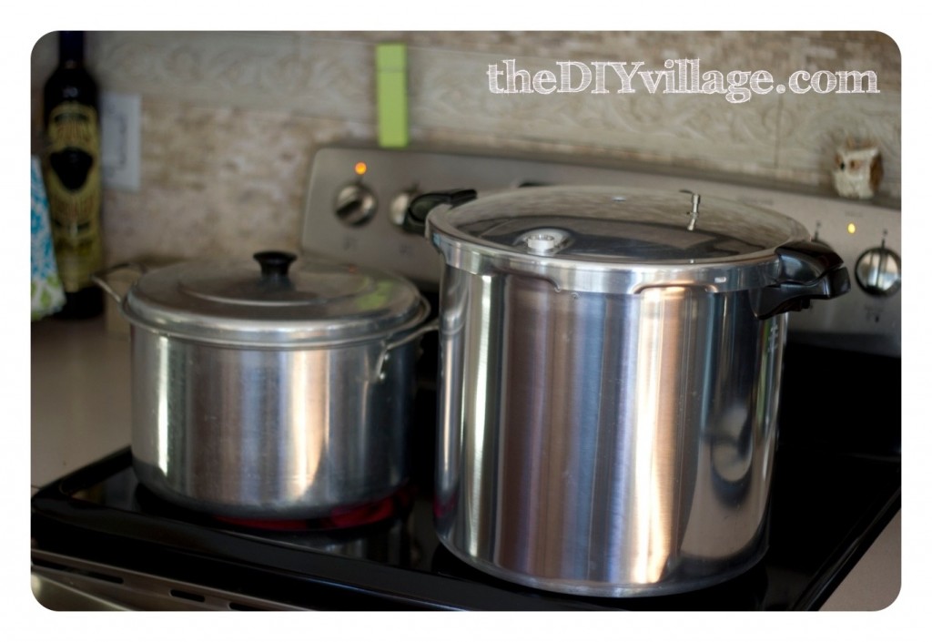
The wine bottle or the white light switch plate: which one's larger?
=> wine bottle
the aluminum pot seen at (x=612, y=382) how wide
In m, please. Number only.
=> 0.33
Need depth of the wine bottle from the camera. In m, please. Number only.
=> 2.01
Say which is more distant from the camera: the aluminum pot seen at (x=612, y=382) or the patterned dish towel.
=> patterned dish towel
